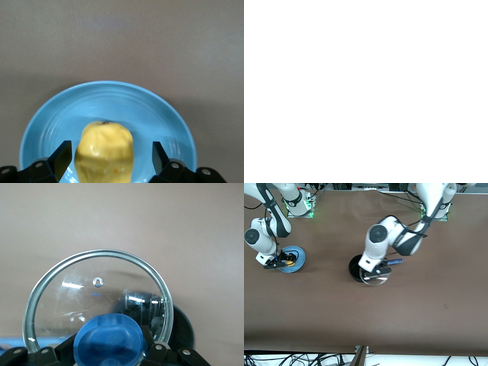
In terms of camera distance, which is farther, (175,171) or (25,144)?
(25,144)

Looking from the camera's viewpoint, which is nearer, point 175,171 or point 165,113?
point 175,171

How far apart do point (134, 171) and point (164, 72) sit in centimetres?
13.2

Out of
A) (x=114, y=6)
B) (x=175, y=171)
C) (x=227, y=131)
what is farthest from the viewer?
(x=227, y=131)

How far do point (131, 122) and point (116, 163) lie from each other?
0.052m

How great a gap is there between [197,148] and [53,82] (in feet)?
0.646

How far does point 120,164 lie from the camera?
0.140 metres

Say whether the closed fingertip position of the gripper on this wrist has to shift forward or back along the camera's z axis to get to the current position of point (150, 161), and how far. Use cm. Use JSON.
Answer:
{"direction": "forward", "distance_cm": 2.2}

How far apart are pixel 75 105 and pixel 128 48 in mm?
90

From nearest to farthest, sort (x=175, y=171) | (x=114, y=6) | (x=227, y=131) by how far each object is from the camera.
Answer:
(x=175, y=171), (x=114, y=6), (x=227, y=131)

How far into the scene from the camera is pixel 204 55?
6.58 inches

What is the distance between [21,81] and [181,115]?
19.7 centimetres

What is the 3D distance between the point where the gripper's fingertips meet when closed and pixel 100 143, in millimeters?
27

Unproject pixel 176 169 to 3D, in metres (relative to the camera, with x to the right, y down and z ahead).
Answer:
(0.037, 0.054, 0.102)

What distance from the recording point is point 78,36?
165mm

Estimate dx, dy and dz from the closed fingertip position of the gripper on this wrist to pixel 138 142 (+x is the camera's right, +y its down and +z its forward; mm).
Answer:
(30, 2, 18)

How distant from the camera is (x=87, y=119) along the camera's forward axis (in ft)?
0.582

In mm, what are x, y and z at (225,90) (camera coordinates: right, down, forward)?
(122, -2, 174)

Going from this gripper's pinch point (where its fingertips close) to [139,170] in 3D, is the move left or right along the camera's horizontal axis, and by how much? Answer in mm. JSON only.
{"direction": "right", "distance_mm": 32}

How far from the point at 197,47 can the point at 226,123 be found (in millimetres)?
100

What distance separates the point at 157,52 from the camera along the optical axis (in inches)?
6.58

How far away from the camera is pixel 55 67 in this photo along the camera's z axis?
17.2 centimetres

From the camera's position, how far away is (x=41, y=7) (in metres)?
0.160

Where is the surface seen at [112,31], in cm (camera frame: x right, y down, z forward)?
(-1.2, -6.7, 16.4)

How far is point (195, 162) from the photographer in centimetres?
16.3

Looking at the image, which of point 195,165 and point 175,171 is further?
point 195,165

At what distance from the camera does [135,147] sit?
7.20 inches
